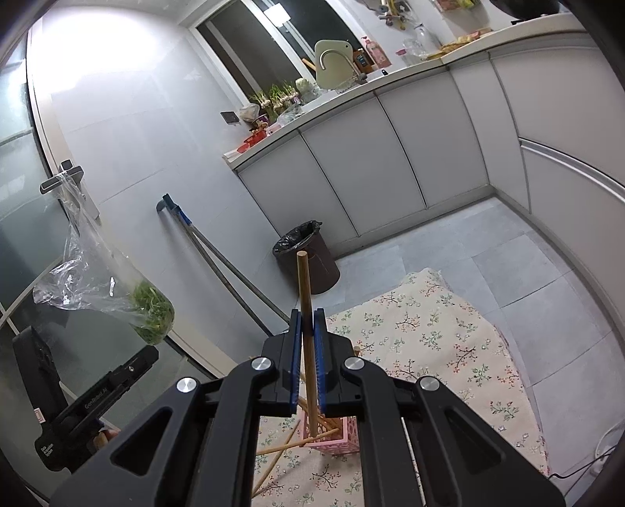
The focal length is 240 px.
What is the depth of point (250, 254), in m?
1.078
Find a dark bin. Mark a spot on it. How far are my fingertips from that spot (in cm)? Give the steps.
Where the fingertips would meet: pixel (310, 324), depth: about 12.9 cm
Dark bin: pixel (307, 238), depth: about 109.1 cm
Ahead = object depth - fingertip depth = 109.1 - 12.9 = 96.2 cm
Right of the fingertips: about -0.7 cm
Down from the fingertips: about -12.4 cm
Distance = sqrt(ahead^2 + right^2 + down^2) = sqrt(96.2^2 + (-0.7)^2 + (-12.4)^2) = 97.0 cm
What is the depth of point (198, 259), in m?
0.788
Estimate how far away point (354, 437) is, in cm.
28.6
